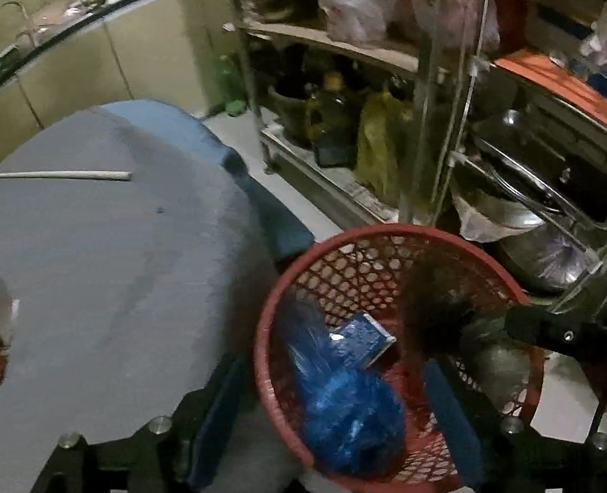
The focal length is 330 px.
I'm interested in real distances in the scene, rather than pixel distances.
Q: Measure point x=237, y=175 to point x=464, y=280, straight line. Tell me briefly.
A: Straight line: 25.2 cm.
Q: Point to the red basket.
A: x=334, y=249
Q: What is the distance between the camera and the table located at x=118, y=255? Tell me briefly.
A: Approximately 26.3 cm.
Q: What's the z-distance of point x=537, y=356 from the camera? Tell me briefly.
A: Looks like 21.5 cm.
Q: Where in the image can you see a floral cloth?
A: I can't spot any floral cloth.
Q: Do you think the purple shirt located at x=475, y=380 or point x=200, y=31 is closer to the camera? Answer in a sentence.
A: The camera can't see the purple shirt from here.
